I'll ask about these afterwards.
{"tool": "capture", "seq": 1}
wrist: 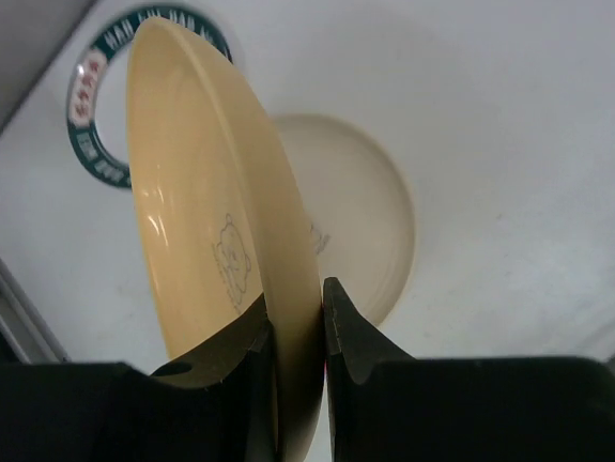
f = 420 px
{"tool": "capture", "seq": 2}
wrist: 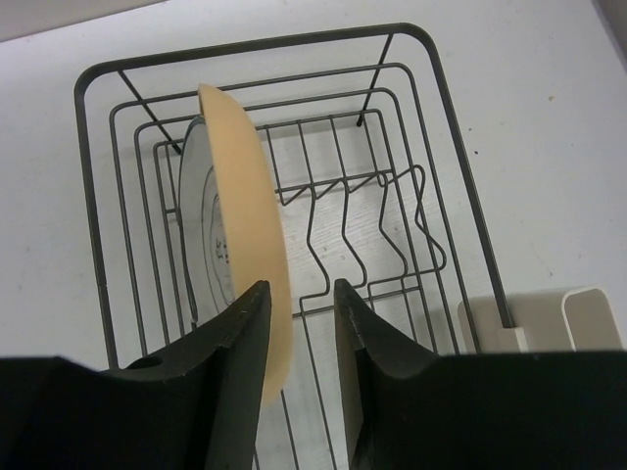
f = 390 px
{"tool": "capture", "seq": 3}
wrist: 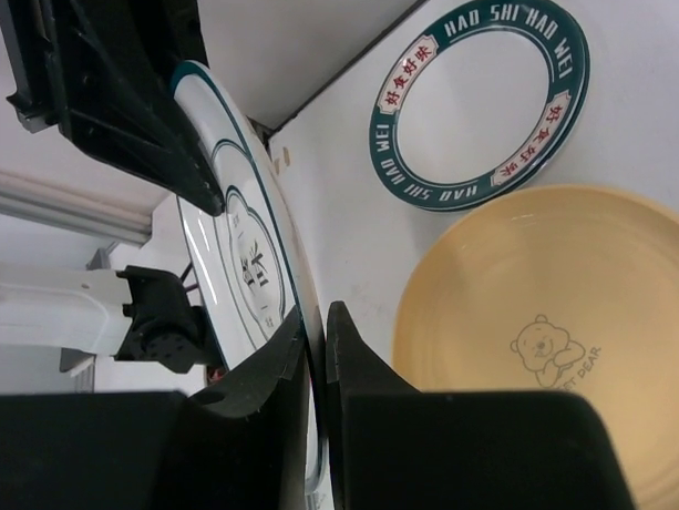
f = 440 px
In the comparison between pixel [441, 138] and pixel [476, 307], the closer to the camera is pixel [476, 307].
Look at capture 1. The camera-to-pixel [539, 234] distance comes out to 11.4 inches.
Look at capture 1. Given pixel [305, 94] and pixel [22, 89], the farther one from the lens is pixel [22, 89].
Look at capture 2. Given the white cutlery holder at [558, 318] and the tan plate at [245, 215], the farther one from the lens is the white cutlery holder.
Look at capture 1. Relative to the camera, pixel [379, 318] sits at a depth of 12.2 inches.
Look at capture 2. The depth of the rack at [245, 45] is 9.9 inches.
